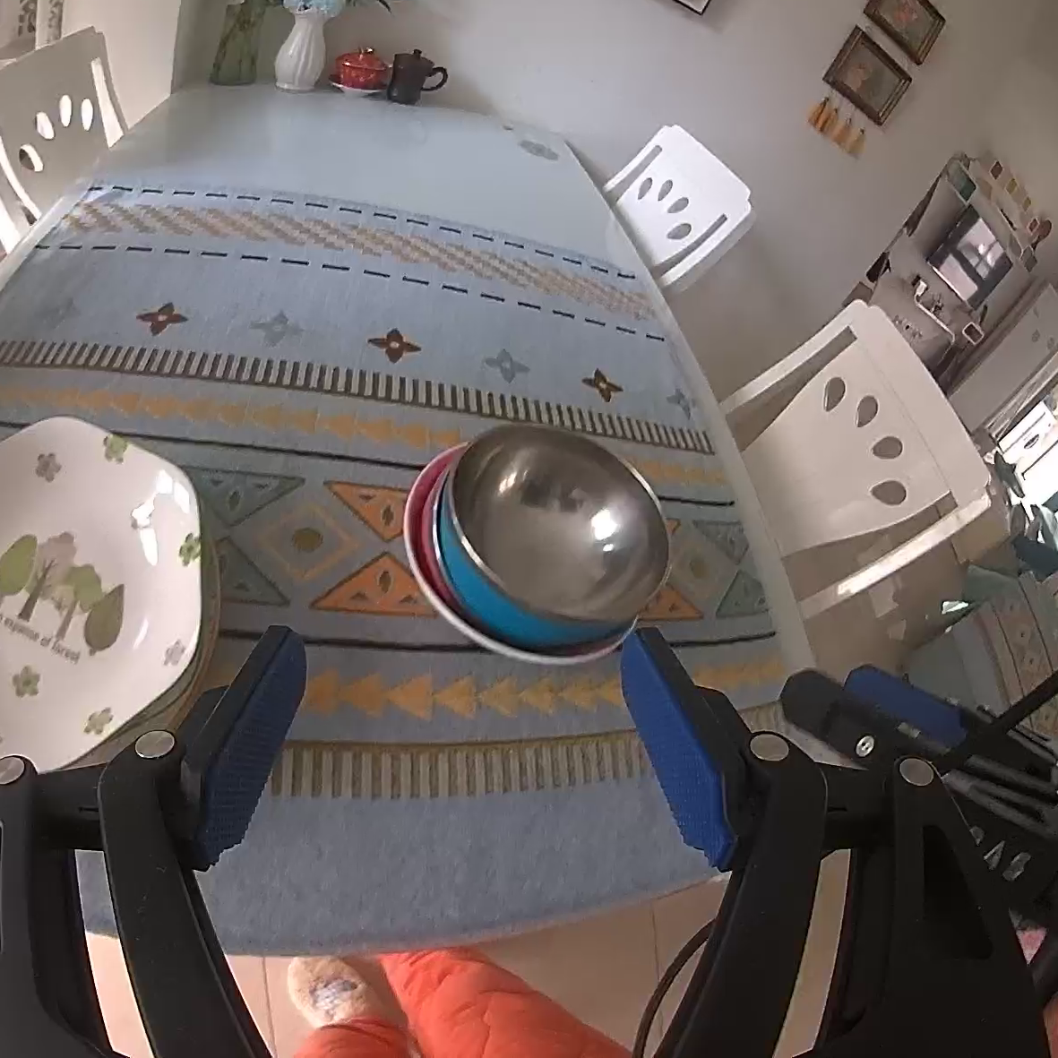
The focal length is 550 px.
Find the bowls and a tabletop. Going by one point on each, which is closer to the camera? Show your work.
Bowls: at (544, 552), depth ≈ 29.1 cm
Tabletop: at (374, 134), depth ≈ 72.2 cm
Comparison: 29.1 < 72.2
Closer to the camera: bowls
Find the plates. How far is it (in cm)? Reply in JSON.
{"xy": [51, 583], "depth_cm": 23.4}
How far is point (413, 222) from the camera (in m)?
0.58
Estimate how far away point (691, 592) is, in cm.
39.6
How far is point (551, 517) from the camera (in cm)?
29.6
